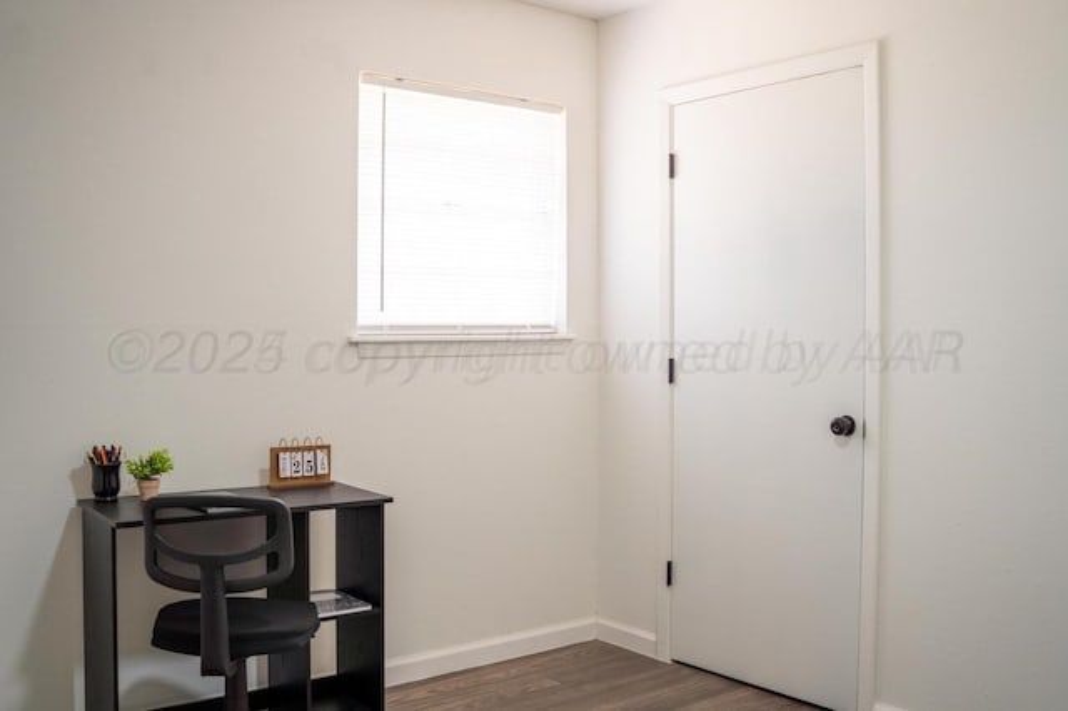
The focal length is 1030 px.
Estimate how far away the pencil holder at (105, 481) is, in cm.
309.2
